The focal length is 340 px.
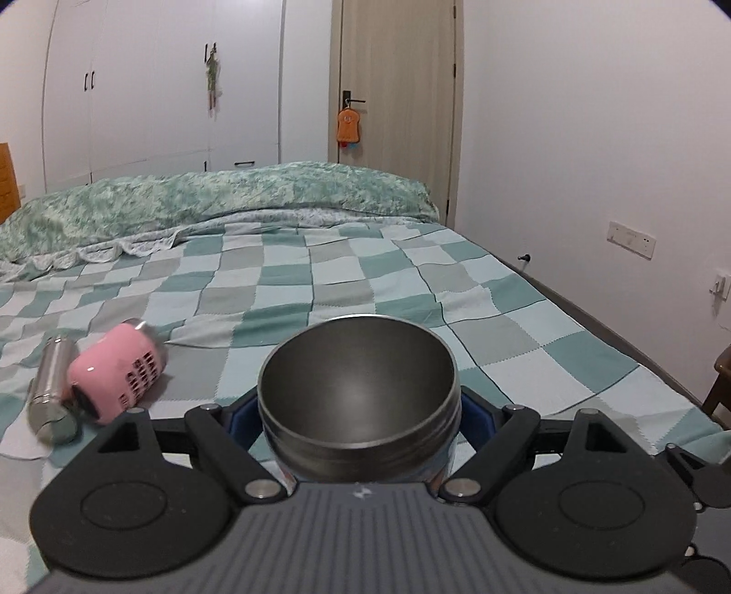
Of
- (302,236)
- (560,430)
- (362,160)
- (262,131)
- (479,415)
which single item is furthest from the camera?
(362,160)

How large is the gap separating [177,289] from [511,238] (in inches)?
71.55

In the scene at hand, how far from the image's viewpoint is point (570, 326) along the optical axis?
1.421ft

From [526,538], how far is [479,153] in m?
2.317

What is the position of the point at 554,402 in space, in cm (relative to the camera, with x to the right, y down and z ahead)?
(20.2, 10.6, 31.3)

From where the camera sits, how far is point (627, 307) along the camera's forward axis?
1136 mm

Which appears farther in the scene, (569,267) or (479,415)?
(569,267)

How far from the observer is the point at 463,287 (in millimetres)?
568

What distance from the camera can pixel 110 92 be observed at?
1.350 metres

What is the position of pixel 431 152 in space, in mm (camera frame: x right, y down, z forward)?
(451, -1010, 2119)

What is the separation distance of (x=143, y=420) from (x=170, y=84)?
7.259 ft

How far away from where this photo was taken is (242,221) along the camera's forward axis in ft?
2.773

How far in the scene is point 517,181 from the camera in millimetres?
1725

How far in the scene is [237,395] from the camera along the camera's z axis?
0.341m

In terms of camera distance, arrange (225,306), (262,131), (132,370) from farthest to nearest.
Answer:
1. (262,131)
2. (225,306)
3. (132,370)

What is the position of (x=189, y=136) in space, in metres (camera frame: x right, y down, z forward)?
(-1.041, -0.986, 1.665)

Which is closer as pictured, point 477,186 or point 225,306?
point 225,306

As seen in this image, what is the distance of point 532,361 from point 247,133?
1.969 metres

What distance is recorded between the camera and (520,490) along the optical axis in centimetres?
5.5

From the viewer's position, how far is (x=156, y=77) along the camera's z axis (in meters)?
1.422

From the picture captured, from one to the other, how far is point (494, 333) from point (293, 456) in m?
0.396

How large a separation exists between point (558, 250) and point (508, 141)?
2.342 feet

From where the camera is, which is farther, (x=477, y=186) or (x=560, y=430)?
(x=477, y=186)
